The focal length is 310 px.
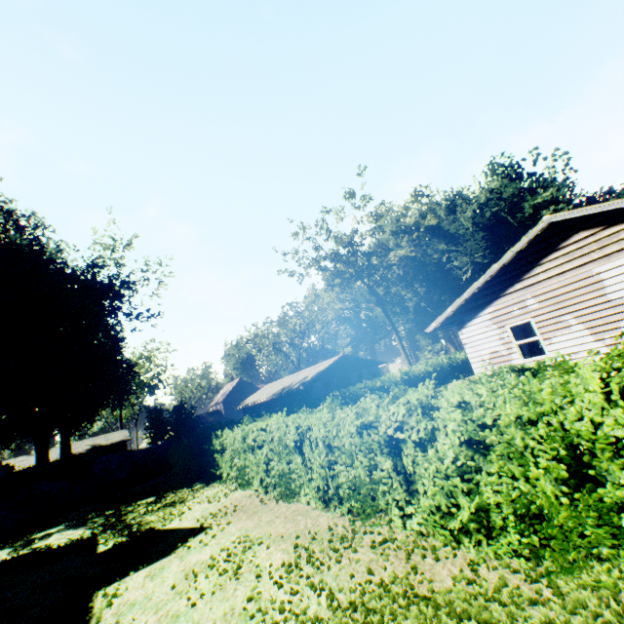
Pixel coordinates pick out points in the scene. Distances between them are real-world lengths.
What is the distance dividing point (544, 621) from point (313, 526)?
4908 millimetres

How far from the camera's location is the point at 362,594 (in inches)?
172

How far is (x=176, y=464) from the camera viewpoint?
17.0m

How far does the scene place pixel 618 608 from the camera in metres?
3.05

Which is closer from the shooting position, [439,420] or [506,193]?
[439,420]

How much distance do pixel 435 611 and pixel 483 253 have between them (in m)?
70.2

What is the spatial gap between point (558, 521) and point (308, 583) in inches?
145

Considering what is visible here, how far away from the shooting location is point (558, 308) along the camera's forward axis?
11539mm

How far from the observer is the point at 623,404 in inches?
132

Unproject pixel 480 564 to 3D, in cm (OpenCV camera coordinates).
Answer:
(234, 350, 433)

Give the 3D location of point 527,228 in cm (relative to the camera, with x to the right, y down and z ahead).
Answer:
(4341, -1676, 6272)

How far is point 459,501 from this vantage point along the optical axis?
15.9 feet

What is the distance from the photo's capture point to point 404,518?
6.16 metres

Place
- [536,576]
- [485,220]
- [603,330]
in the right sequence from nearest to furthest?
[536,576] < [603,330] < [485,220]

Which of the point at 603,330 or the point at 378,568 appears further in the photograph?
the point at 603,330

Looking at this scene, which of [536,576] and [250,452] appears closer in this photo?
[536,576]

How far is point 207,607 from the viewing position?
5156mm

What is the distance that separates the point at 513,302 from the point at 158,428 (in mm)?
51164

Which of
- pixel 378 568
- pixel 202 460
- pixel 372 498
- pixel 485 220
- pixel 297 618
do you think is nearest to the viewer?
pixel 297 618

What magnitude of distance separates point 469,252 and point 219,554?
6546 cm

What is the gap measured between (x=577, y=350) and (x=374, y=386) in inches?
656

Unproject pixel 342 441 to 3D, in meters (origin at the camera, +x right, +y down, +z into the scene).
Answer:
(0.69, 2.91, 7.03)

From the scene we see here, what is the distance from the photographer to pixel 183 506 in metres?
12.2
